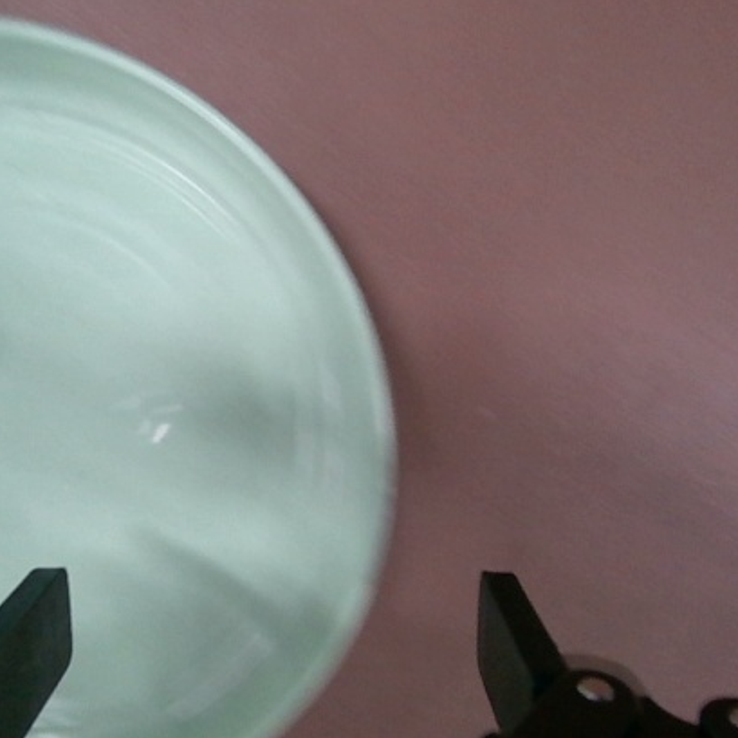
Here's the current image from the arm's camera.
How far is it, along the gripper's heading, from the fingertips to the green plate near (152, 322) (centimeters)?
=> 2.3
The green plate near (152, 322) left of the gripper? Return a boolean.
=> True
